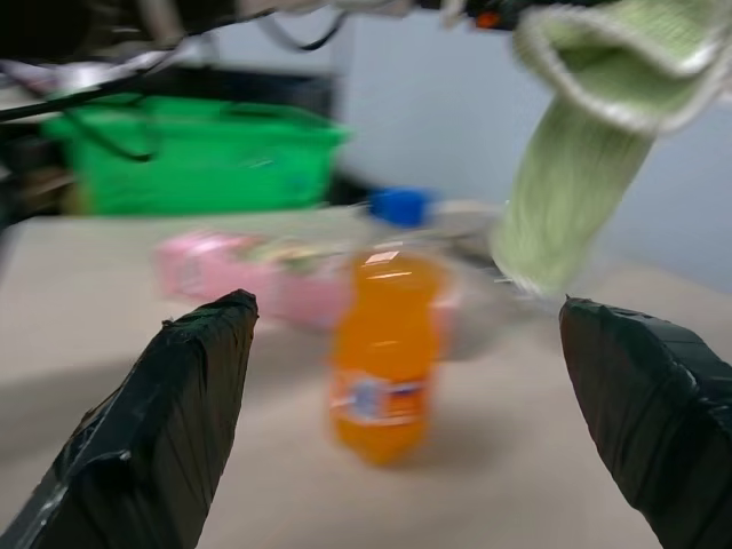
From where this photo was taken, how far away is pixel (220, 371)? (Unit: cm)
Around 7.9 cm.

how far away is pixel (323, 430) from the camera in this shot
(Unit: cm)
Around 27.5 cm.

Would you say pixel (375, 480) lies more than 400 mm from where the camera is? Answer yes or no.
No.

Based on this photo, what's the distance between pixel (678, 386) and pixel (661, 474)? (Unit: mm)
Around 14 mm.

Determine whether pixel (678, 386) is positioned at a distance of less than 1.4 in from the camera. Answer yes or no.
No.

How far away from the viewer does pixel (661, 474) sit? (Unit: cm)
Around 6.6 cm.

